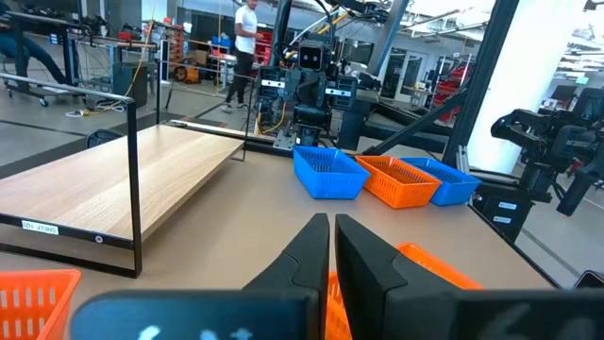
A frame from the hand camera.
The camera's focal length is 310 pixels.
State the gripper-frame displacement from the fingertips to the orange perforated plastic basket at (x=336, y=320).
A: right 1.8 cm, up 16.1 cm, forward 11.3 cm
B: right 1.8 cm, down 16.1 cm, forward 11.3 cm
B
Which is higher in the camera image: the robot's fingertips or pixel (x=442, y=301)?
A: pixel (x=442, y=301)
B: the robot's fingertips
B
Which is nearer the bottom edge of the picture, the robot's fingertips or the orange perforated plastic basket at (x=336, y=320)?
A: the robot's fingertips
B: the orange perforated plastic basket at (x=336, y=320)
B
